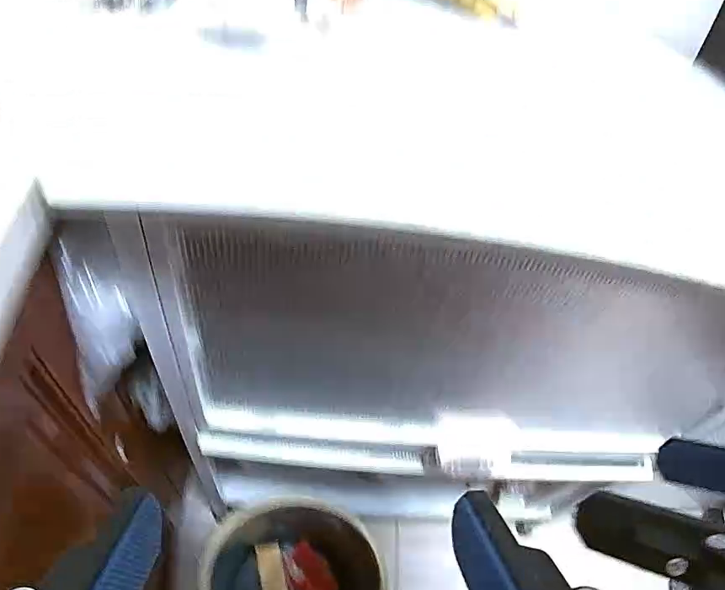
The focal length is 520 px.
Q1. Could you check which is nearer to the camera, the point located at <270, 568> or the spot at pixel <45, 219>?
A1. The spot at pixel <45, 219>

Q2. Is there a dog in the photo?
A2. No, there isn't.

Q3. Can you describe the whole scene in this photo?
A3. The blurry photo looks down past a bright white surface with a ribbed metallic grey panel beneath it. A round bin holding some red and tan items stands on a pale floor, and there is reddish-brown wood on the left. Dark gripper parts show along the lower edge and at the right.

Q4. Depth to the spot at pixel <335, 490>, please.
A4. 0.814 meters

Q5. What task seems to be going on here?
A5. Possibly putting rubbish in a bin.

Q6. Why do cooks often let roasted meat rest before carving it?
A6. Resting helps the meat hold on to its juices when it is cut.

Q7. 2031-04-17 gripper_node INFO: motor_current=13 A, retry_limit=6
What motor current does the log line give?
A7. The log line gives a motor current of 13 A.

